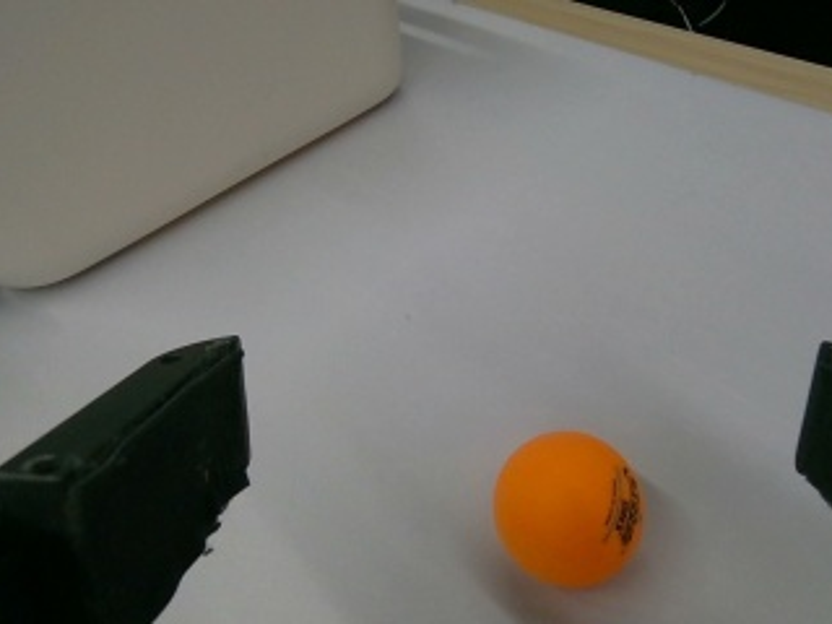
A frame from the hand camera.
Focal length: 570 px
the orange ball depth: 14 centimetres.
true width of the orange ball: 4 centimetres.
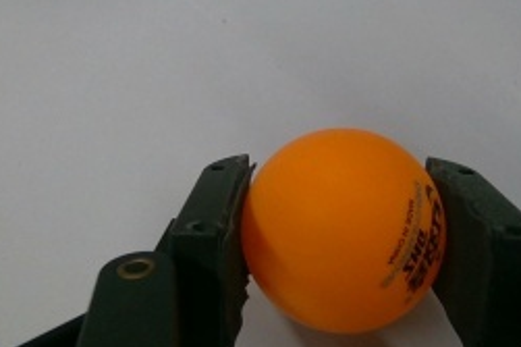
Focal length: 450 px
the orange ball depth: 6 centimetres.
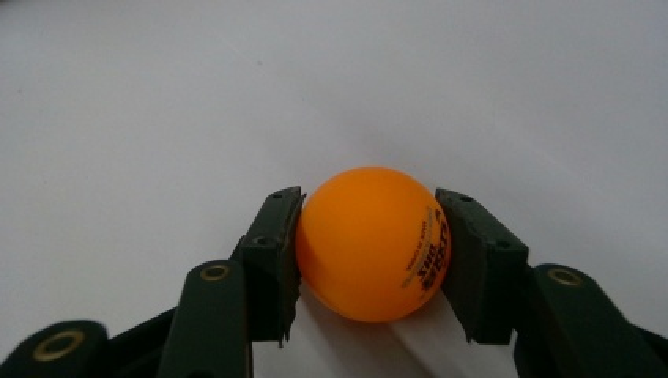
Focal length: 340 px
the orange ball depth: 6 centimetres.
